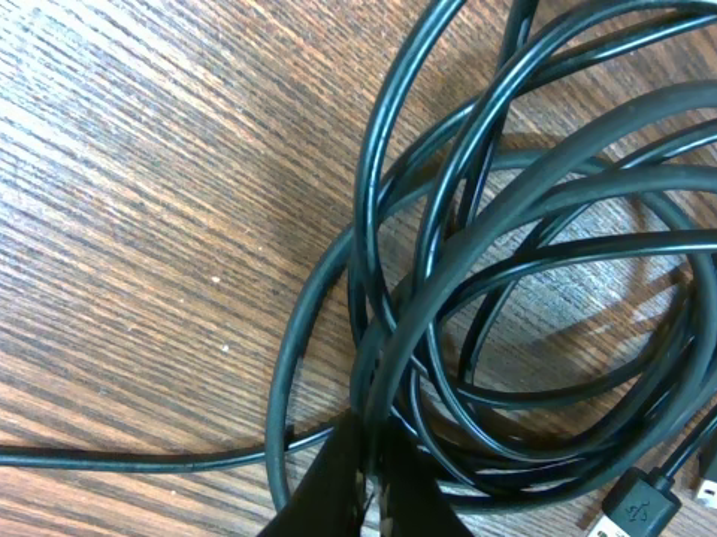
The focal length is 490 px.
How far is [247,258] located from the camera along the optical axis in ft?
0.307

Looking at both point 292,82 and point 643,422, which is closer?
point 292,82

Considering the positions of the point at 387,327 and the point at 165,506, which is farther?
the point at 165,506

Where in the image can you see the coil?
(571, 269)

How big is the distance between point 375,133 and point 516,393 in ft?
0.235

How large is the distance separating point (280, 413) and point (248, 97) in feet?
0.208

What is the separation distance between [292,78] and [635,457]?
118 millimetres

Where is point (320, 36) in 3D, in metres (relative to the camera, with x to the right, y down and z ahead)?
(-0.006, -0.039, 0.082)

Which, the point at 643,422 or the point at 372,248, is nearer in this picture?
the point at 372,248

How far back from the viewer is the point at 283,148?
8.7 cm

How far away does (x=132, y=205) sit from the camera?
0.086m

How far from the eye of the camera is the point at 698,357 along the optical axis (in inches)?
4.26

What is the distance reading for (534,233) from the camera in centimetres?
9.4

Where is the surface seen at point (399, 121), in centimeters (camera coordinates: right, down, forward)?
(0.8, -2.7, 8.9)

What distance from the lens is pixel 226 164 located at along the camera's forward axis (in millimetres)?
86

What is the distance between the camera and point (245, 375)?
0.103 metres

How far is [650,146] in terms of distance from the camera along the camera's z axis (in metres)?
0.083

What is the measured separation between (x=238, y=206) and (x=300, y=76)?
0.084 ft
